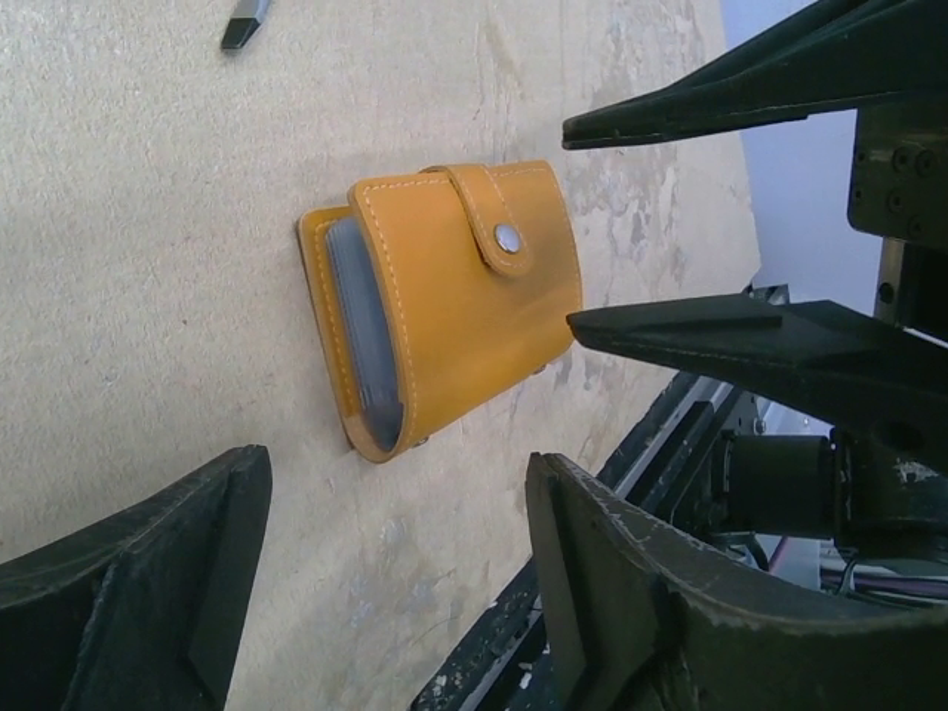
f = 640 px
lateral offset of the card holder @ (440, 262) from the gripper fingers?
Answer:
The left/right gap between the gripper fingers and the card holder @ (440, 262) measures 1 centimeter right.
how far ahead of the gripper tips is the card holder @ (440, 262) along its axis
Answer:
Moving straight along its axis, the tool tip reaches the level of the card holder @ (440, 262) after 5 centimeters.
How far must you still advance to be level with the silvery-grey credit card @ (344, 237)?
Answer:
For the fingertips to be even with the silvery-grey credit card, the arm must advance 6 centimeters.
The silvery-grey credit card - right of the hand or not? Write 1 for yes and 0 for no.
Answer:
0
